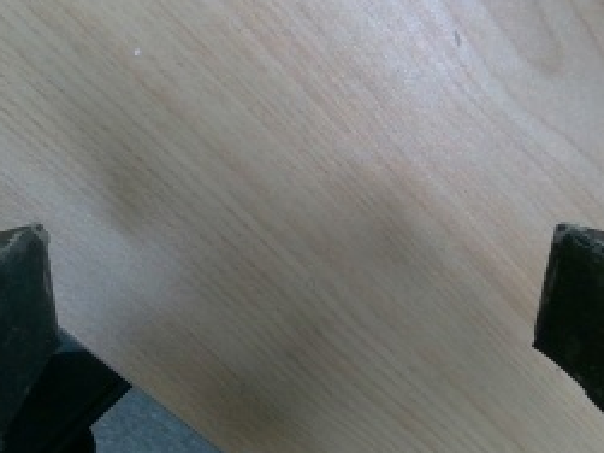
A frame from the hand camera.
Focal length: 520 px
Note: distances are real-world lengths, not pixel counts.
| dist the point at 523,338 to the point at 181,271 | 3.4 inches. |
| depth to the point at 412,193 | 4.8 inches. |
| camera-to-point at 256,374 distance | 5.1 inches. |
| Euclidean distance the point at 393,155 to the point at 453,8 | 1.3 inches. |
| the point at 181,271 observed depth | 4.8 inches. |
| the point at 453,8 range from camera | 4.5 inches. |
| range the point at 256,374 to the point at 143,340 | 1.1 inches. |
